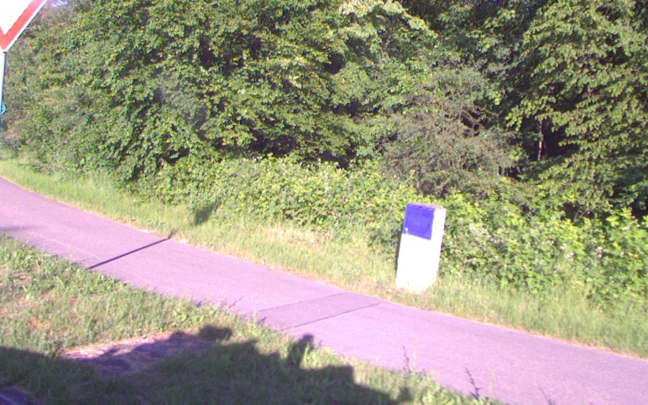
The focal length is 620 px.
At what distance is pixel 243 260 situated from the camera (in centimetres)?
918

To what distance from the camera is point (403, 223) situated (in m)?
10.1

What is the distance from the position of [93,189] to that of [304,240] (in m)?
7.84

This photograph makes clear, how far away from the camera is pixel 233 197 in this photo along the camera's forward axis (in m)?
12.4

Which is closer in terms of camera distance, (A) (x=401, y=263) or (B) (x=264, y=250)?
(A) (x=401, y=263)

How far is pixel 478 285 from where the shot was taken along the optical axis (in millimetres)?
8598

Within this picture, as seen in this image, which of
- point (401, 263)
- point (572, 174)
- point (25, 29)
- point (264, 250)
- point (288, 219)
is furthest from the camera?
point (572, 174)

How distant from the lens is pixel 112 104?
16580 millimetres

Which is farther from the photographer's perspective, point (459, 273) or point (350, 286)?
point (459, 273)

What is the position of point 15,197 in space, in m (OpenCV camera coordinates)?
(-7.04, -0.11, 13.98)

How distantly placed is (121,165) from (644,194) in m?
12.9

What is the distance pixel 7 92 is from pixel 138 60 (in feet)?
67.8

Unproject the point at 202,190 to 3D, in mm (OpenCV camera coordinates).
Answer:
(-2624, -260, 13338)

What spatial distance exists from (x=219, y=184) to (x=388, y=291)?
6.64m

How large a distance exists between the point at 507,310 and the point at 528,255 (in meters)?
1.31

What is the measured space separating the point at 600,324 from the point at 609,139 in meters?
6.90

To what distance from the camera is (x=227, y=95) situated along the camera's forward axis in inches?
557

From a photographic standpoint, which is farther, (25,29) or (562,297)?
(562,297)

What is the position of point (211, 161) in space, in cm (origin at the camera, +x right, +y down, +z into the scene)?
(-258, -90, 1402)

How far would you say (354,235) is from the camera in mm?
10226

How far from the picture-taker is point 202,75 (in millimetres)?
14290

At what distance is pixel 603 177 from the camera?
12.1 meters

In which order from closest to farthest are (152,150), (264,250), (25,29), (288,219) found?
(25,29)
(264,250)
(288,219)
(152,150)
